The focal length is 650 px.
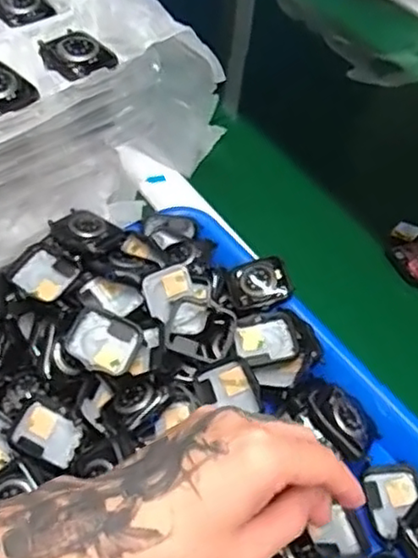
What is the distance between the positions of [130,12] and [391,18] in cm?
51.7

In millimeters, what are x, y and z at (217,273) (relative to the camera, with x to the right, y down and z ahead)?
(6, -4, 456)

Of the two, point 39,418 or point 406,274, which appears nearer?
point 39,418

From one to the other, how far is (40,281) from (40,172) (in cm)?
7.3

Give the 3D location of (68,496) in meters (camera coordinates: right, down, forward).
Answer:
(-0.064, 0.098, 0.300)

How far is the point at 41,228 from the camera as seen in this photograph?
0.45m

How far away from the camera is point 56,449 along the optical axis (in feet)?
1.27

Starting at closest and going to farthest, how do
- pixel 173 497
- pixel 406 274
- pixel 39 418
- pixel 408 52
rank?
pixel 173 497 → pixel 39 418 → pixel 406 274 → pixel 408 52

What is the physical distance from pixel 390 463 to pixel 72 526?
202 mm

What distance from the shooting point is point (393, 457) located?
405 millimetres

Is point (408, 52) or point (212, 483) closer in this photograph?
point (212, 483)

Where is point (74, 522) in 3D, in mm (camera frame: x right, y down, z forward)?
(-58, 106, 289)

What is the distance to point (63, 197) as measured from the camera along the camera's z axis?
1.484ft

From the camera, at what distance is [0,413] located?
1.300 feet

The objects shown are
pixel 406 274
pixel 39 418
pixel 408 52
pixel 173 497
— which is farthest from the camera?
pixel 408 52

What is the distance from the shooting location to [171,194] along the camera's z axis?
1.852 feet

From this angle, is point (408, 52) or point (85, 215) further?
point (408, 52)

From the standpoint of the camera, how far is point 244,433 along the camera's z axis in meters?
0.29

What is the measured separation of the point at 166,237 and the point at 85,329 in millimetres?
107

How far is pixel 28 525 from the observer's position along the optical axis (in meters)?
0.29

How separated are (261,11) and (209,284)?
70.7cm

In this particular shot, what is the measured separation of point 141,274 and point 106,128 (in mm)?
96

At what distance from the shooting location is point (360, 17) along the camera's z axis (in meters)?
0.84
